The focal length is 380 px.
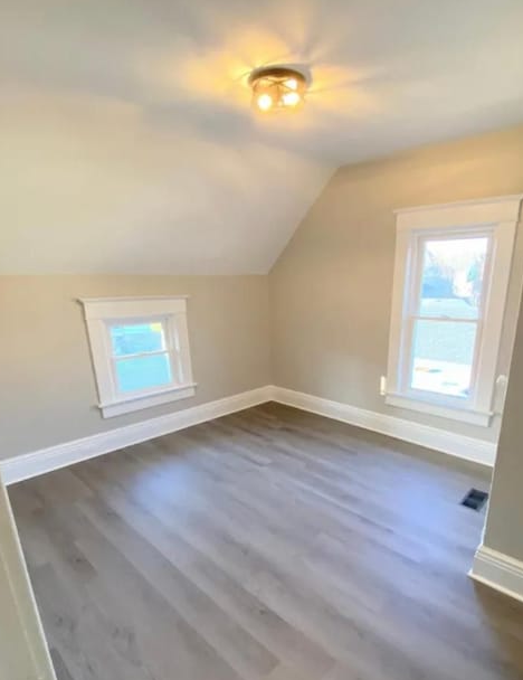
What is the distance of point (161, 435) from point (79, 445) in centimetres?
69

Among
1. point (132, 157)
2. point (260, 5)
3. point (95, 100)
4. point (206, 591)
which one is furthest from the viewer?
point (132, 157)

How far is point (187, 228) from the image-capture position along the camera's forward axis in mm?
3250

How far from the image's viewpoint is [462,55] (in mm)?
1666

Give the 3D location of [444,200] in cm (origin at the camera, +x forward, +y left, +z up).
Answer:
(286, -135, 100)

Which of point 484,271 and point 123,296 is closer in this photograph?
point 484,271

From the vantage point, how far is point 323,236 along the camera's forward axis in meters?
3.69

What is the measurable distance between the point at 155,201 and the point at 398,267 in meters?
1.92

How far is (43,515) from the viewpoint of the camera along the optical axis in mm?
2383

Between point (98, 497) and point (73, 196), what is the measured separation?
1.92 m

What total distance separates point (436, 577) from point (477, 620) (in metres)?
0.25

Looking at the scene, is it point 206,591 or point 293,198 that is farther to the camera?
point 293,198

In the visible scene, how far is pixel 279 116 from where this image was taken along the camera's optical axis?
230 cm

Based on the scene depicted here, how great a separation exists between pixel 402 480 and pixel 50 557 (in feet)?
7.27

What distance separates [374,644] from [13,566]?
1.45 meters

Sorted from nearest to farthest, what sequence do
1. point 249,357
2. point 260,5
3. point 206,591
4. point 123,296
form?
point 260,5 < point 206,591 < point 123,296 < point 249,357

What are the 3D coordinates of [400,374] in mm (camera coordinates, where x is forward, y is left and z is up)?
(3272, -1225, -313)

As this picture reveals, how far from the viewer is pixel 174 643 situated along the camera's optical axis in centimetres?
146

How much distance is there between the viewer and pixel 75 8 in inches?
56.2

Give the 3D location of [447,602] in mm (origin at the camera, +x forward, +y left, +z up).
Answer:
(1571, -848, -1193)

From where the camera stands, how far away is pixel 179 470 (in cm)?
290

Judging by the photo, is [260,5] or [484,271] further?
[484,271]

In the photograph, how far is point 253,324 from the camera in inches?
168
